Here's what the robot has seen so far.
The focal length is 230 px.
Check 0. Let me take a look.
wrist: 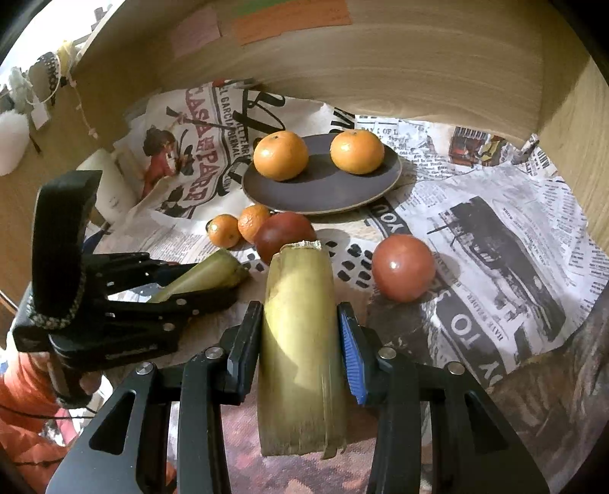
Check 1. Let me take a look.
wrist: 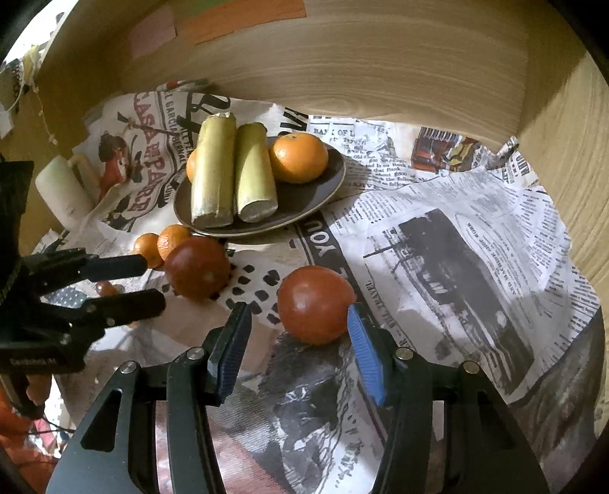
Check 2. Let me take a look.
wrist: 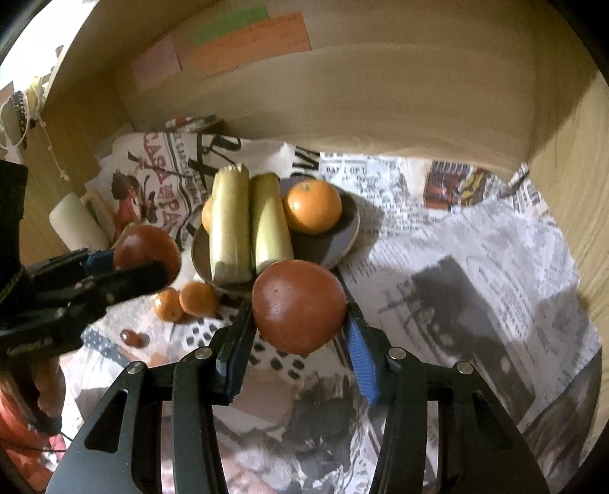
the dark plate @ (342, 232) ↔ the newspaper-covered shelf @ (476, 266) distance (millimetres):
144
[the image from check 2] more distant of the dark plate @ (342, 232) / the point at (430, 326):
dark plate @ (342, 232)
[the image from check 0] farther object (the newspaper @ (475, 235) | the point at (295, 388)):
newspaper @ (475, 235)
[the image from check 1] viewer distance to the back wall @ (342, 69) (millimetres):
248
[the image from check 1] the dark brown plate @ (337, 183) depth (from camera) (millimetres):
215
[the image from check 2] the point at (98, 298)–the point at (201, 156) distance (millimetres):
269
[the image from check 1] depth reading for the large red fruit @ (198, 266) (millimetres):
149
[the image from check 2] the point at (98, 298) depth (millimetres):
86
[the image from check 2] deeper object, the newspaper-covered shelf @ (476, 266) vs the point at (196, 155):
point at (196, 155)
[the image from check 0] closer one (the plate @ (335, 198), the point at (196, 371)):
point at (196, 371)
